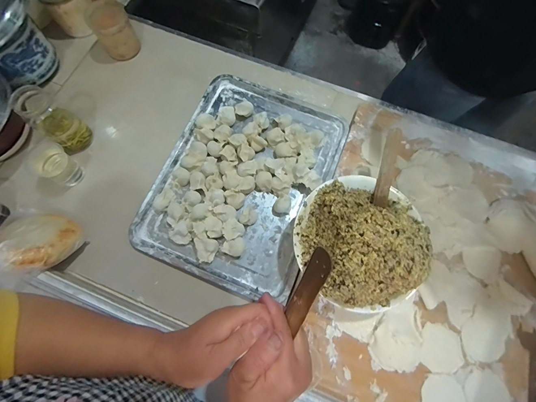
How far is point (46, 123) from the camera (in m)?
0.507
